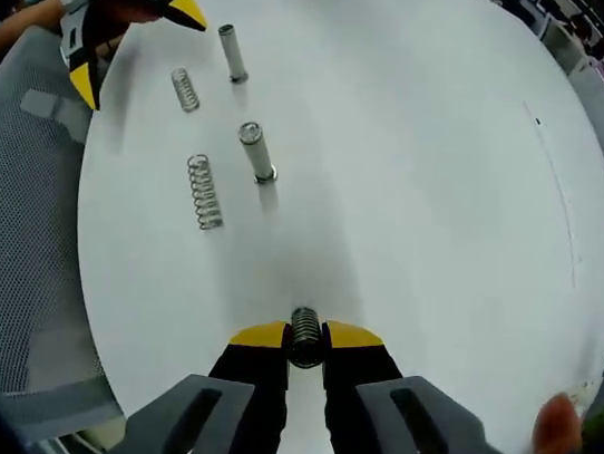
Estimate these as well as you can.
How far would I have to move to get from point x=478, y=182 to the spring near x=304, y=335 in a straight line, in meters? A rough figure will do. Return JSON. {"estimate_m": 0.19}
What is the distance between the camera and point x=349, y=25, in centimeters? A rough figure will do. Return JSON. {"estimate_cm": 19}
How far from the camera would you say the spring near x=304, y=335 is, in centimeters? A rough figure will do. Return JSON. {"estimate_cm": 11}
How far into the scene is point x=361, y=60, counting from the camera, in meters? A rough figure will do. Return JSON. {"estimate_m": 0.18}
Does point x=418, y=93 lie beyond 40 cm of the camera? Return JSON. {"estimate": false}
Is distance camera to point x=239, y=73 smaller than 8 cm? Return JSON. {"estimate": false}
